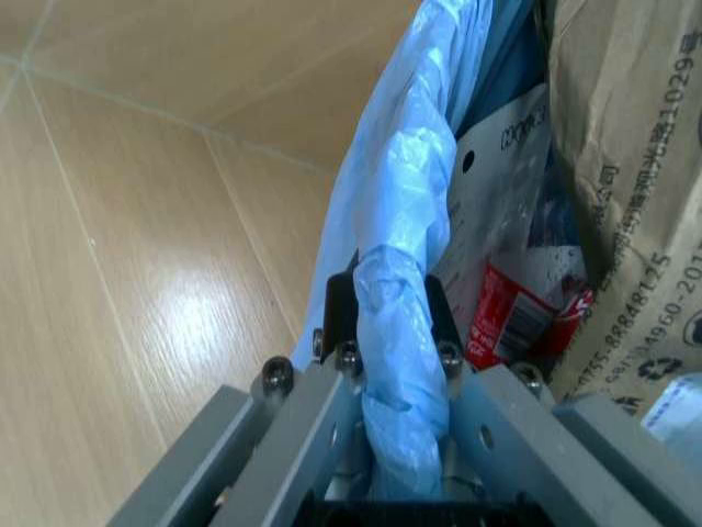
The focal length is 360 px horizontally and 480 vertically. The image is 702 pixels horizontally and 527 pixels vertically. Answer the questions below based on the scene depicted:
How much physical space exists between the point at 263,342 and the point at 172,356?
0.293ft

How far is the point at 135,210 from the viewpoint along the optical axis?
0.38 metres

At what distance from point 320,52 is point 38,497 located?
0.46m

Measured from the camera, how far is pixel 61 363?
1.116 ft

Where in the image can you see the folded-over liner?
[406, 329]

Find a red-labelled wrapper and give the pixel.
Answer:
(516,314)

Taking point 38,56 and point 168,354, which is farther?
point 38,56

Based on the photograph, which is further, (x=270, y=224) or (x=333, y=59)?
(x=333, y=59)

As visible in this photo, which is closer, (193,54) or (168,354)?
(168,354)

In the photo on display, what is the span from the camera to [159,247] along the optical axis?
1.240 feet

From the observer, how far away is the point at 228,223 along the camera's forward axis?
1.296 ft

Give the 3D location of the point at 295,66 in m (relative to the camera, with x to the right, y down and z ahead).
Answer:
(-0.070, -0.189, 0.452)

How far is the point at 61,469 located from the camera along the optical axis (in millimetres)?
321

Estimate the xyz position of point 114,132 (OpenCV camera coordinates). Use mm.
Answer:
(-265, -112, 399)

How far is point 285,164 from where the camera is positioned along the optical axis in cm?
42.1

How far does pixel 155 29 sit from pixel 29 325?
0.28 meters

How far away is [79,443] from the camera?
32.8 cm

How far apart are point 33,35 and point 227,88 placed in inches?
8.69

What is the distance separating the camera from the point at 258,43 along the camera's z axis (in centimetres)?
45.2
